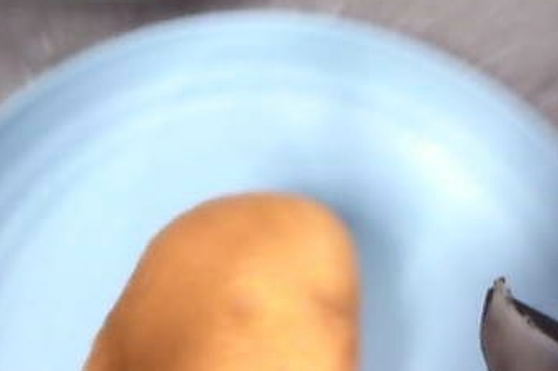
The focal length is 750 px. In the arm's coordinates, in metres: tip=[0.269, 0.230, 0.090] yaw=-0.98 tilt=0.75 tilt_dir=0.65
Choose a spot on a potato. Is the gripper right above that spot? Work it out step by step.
Potato: at (226, 366)
Spot straight below the gripper: (226, 328)
Error right in the picture ≈ 0.000 m
Error up in the picture ≈ -0.009 m
Picture right, in the arm's axes = (cos(yaw), sin(yaw)) = (cos(-0.98), sin(-0.98)) = (0.557, -0.830)
Picture up, in the arm's axes = (-sin(yaw), cos(yaw)) = (0.830, 0.557)
Move = error right · picture right + error up · picture up = 0.000 · (0.557, -0.830) + (-0.009) · (0.830, 0.557) = (-0.007, -0.005) m
Goal = tip + move = (0.269, 0.230) + (-0.007, -0.005) = (0.262, 0.225) m
Distance to move = √((-0.007)² + (-0.005)²) = 0.009 m
Lined up (within 0.02 m)? 0.009 < 0.02, so yes
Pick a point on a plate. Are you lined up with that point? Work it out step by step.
Plate: at (460, 184)
Spot straight below the gripper: (226, 328)
Error right in the picture ≈ 0.063 m
Error up in the picture ≈ 0.048 m
Picture right, in the arm's axes = (cos(yaw), sin(yaw)) = (cos(-0.98), sin(-0.98)) = (0.557, -0.830)
Picture up, in the arm's axes = (-sin(yaw), cos(yaw)) = (0.830, 0.557)
Move = error right · picture right + error up · picture up = 0.063 · (0.557, -0.830) + 0.048 · (0.830, 0.557) = (0.075, -0.026) m
Goal = tip + move = (0.269, 0.230) + (0.075, -0.026) = (0.344, 0.204) m
Distance to move = √(0.075² + (-0.026)²) = 0.079 m
Lined up (within 0.02 m)? 0.079 ≥ 0.02, so no
